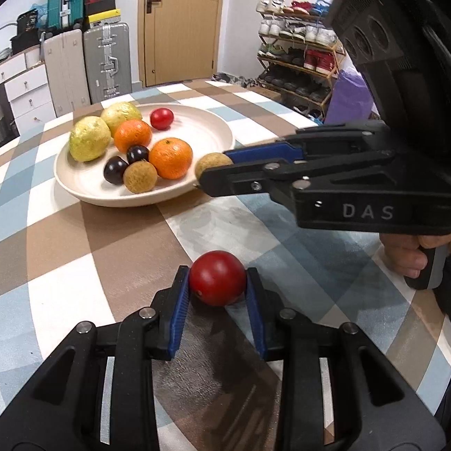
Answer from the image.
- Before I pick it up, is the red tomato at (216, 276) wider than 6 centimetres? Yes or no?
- no
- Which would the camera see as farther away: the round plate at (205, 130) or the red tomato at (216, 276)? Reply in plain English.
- The round plate, I'd say.
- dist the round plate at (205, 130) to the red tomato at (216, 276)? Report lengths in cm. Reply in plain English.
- approx 20.5 centimetres
